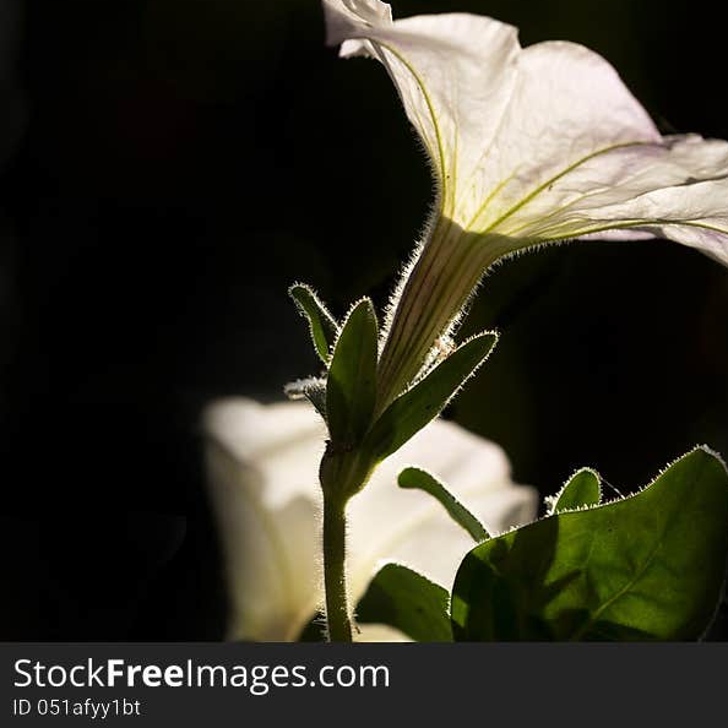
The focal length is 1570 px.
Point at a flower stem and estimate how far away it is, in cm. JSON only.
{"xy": [335, 569], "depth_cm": 18.2}
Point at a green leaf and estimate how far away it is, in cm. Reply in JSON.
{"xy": [606, 566], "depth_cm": 17.8}
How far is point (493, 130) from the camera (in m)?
0.184
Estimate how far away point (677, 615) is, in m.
0.178
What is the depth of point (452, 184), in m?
0.196
